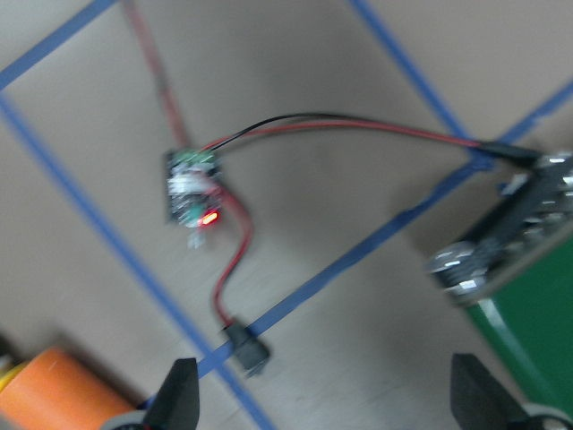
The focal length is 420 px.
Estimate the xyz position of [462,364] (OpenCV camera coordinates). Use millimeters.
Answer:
(57, 48, 136)

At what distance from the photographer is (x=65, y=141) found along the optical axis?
0.274m

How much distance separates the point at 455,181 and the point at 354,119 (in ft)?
0.269

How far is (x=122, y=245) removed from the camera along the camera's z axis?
27.8 cm

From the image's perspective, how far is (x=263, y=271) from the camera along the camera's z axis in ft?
0.930

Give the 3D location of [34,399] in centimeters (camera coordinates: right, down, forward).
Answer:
(-15.5, 11.1, 25.1)

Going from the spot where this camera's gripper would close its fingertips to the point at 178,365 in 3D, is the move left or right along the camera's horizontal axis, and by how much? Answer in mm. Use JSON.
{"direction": "left", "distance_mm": 50}

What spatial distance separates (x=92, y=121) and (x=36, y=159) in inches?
1.75

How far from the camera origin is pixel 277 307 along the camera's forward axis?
28.5cm

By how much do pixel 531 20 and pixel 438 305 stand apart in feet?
0.687

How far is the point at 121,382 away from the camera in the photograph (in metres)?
0.282

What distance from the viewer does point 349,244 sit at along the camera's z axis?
28.6cm

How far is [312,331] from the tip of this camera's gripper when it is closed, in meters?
0.129

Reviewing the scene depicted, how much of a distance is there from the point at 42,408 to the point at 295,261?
0.590 feet

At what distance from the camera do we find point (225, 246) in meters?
0.281

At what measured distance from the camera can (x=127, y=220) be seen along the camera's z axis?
0.278 meters

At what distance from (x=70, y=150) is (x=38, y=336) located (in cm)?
12.6

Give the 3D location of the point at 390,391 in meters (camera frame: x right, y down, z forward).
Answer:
(0.071, 0.123, 0.291)

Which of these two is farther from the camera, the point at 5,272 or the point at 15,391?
the point at 5,272

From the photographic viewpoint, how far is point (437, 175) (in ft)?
0.943

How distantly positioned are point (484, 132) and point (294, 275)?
0.543 ft

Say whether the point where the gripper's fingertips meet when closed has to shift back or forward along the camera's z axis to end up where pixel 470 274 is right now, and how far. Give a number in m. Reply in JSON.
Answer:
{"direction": "forward", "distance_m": 0.082}

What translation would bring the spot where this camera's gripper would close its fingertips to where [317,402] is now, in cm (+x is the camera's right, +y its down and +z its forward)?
(0.7, 7.2, 12.8)
